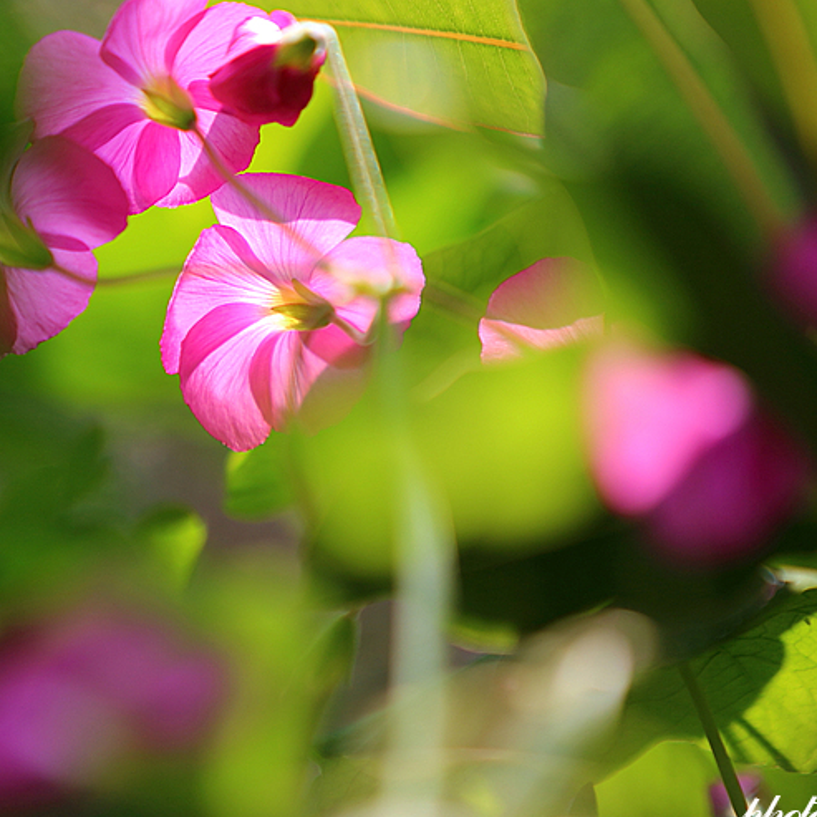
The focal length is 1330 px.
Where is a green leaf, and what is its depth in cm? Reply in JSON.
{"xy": [413, 17], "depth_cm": 16.7}
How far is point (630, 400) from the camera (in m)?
0.130
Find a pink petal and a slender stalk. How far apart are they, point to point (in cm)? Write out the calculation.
Pink petal: pixel (655, 420), depth ≈ 12.9 cm
Slender stalk: pixel (355, 135), depth ≈ 14.7 cm
Gap in the image plane ≈ 4.1 cm
Depth gap = 14.7 - 12.9 = 1.8 cm
Total distance = sqrt(gap in the image plane^2 + depth gap^2) = sqrt(4.1^2 + 1.8^2) = 4.5 cm
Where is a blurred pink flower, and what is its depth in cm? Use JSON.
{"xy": [65, 710], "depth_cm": 12.2}
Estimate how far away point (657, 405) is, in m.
0.129
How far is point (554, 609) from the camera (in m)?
0.139
